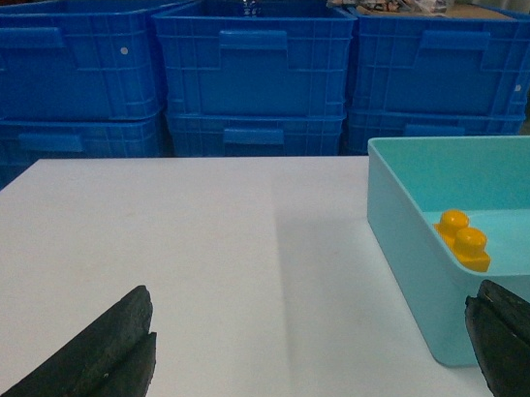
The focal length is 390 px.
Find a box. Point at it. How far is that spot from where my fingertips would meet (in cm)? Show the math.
Where the fingertips would meet: at (313, 290), depth ≈ 10.0 cm
Box: at (276, 64), depth ≈ 61.7 cm
Forward = object depth - fingertip depth = 61.7 - 10.0 = 51.7 cm
Right of the fingertips ≈ -1.4 cm
Down from the fingertips ≈ -24.0 cm
Straight-line distance = √(forward² + right² + down²) = √(51.7² + (-1.4)² + (-24.0)²) = 57.0 cm
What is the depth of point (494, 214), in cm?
48.7
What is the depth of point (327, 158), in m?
0.640
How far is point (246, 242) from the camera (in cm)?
44.1
